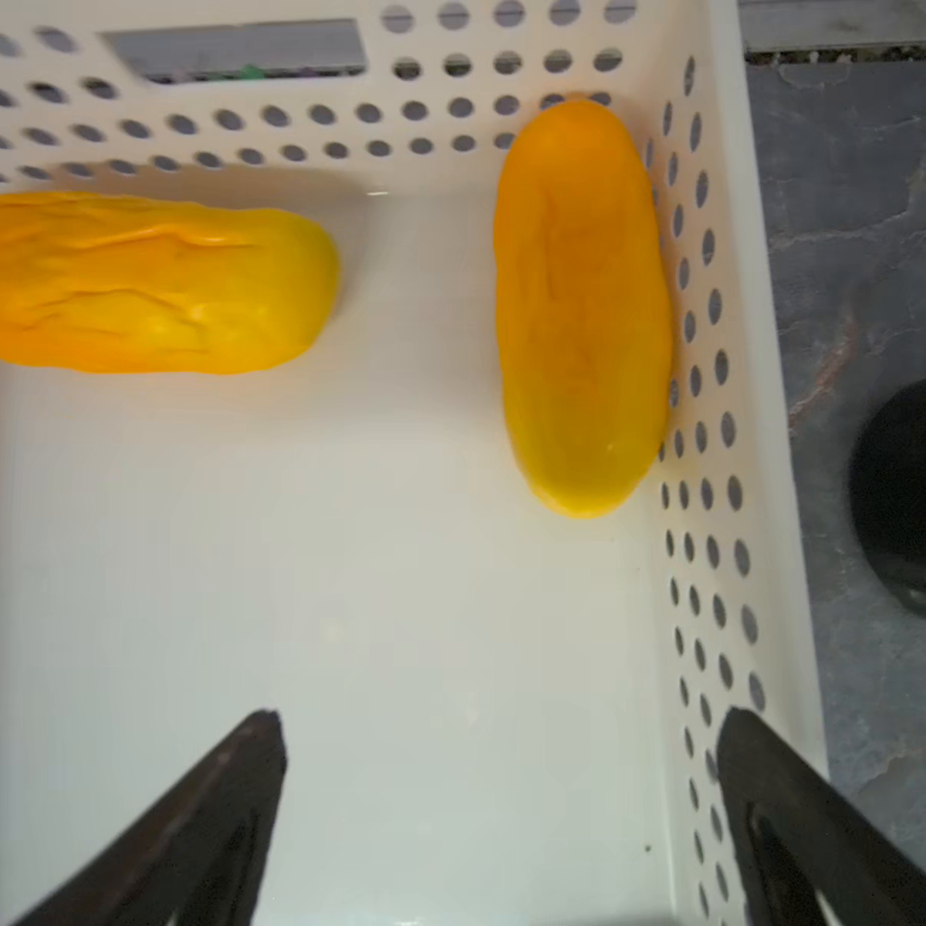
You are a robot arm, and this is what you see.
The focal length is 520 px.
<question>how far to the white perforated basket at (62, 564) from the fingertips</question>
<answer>I estimate 18.2 centimeters.</answer>
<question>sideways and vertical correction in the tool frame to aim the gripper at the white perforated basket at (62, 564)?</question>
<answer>Go 15.7 centimeters to the left and 3.0 centimeters down.</answer>
